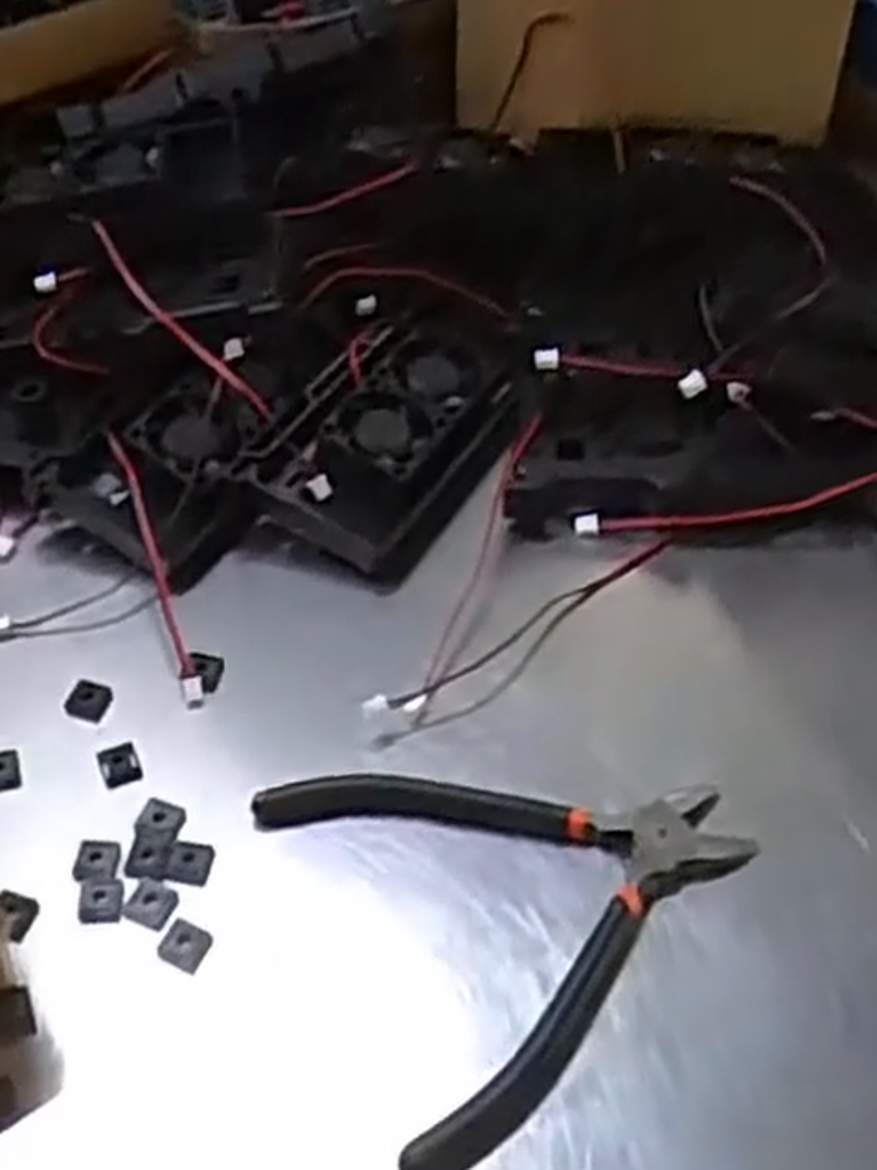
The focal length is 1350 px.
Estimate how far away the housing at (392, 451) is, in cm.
53.6
